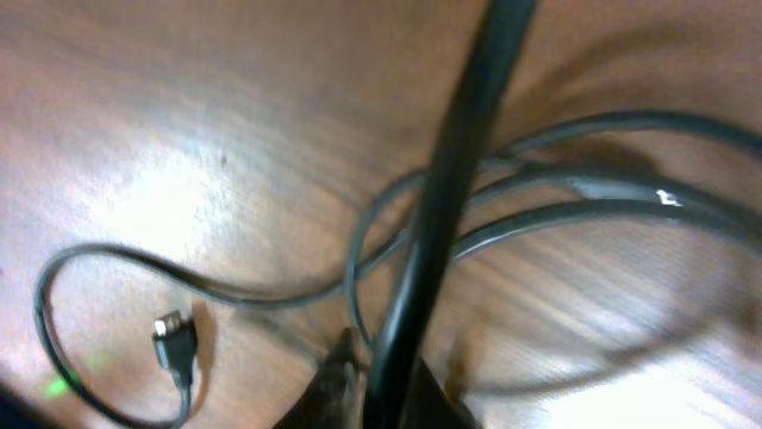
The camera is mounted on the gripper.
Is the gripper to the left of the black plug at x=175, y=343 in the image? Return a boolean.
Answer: false
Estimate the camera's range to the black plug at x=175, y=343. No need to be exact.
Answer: 0.23m
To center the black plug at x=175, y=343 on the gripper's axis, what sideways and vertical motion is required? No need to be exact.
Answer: 0.12m left, 0.10m down
